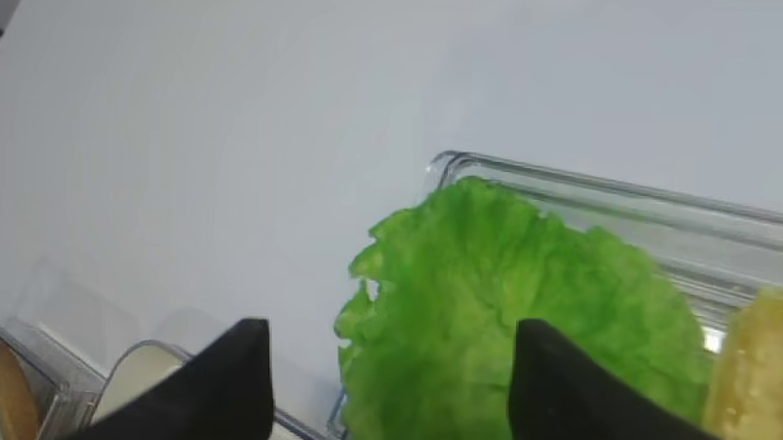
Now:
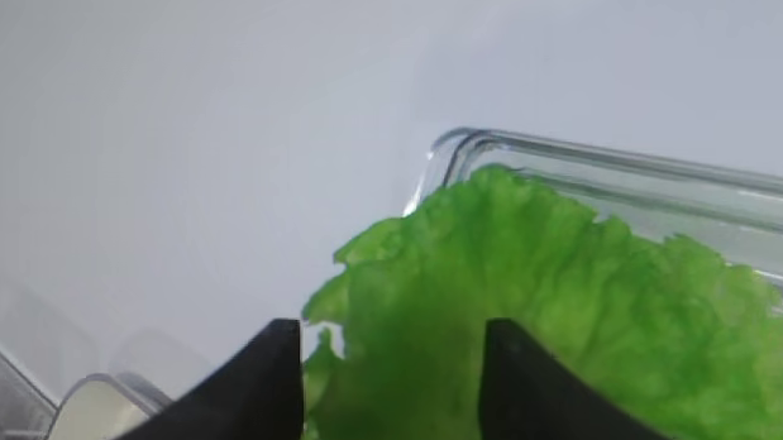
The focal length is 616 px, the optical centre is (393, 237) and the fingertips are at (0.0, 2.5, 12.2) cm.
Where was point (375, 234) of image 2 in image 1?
[395, 218]
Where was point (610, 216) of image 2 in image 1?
[549, 213]
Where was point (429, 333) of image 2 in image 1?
[433, 281]
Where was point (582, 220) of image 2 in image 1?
[531, 215]
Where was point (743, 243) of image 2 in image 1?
[637, 231]
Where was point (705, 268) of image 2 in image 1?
[612, 248]
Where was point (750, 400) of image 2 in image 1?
[640, 333]
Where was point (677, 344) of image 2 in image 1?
[593, 297]
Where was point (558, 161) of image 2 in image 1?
[515, 174]
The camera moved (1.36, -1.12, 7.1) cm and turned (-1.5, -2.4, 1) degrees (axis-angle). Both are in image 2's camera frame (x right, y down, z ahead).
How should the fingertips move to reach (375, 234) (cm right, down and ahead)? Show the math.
Match in image 1: (395, 218)
Lens distortion: small
Without the rotation = (395, 218) rotated by (1.5, 2.4, -1) degrees = (420, 202)
Shift in x = 420 - 375 = 45 px
Pixels from centre = 420 - 393 = 27 px
Depth = (focal length * move right - pixels from centre * move ahead) / shift = (616 * 1.36 - 27 * 7.1) / 45 = (837.76 - 191.7) / 45 = 646.06 / 45 = 14.4 cm
Right of the camera = (x - centre x) * depth / focal length = (375 - 393) * 14.4 / 616 = -0.4 cm
Down from the camera = (y - centre y) * depth / focal length = (234 - 237) * 14.4 / 616 = -0.1 cm
Offset = (right, down, depth) - fingertips = (-0.4, -0.1, 14.4) - (0.0, 2.5, 12.2) = (-0.4, -2.6, 2.2) cm
Between the fingers? no
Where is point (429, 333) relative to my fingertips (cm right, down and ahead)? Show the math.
Match in image 1: (433, 281)
Lens distortion: small
Without the rotation = (433, 281) rotated by (1.5, 2.4, -1) degrees = (460, 264)
Shift in y = 264 - 333 = -69 px
Pixels from centre = 264 - 237 = 27 px
Depth = (focal length * move down - pixels from centre * move ahead) / shift = (616 * (-1.12) - 27 * 7.1) / (-69) = (-689.92 - 191.7) / (-69) = -881.62 / (-69) = 12.8 cm
Right of the camera = (x - centre x) * depth / focal length = (429 - 393) * 12.8 / 616 = 0.7 cm
Down from the camera = (y - centre y) * depth / focal length = (333 - 237) * 12.8 / 616 = 2.0 cm
Offset = (right, down, depth) - fingertips = (0.7, 2.0, 12.8) - (0.0, 2.5, 12.2) = (0.7, -0.5, 0.6) cm
Between the fingers? maybe
